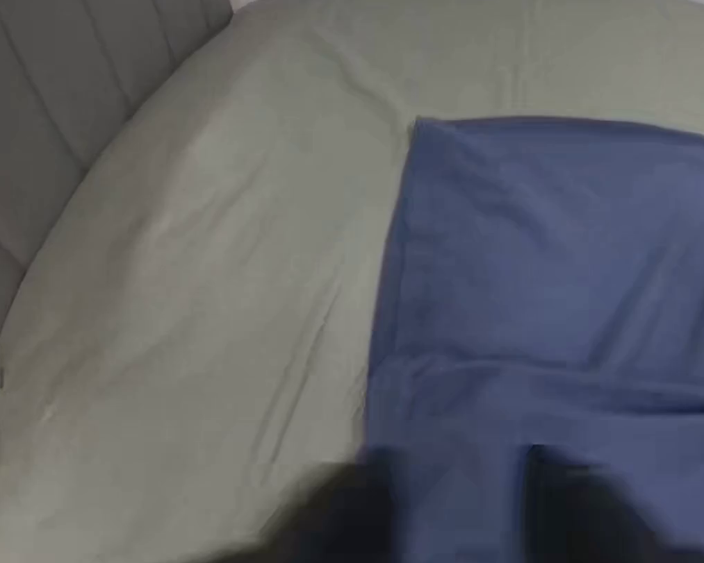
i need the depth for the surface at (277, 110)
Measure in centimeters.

Approx. 43.1 centimeters.

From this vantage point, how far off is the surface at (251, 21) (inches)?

Approx. 28.7 inches.

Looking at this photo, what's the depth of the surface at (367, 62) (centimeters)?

Approx. 46.3 centimeters.

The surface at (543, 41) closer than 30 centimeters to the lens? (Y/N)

N.

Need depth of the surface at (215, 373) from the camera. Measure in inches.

Approx. 10.1 inches.

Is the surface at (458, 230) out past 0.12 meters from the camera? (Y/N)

Y.

